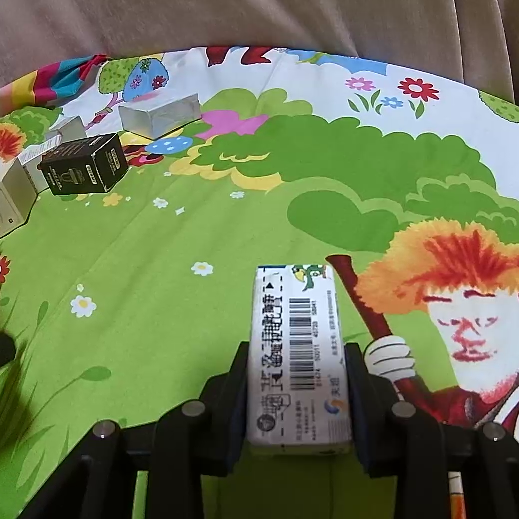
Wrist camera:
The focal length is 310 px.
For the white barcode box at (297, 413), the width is 3.2 cm.
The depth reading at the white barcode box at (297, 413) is 9.0 cm.
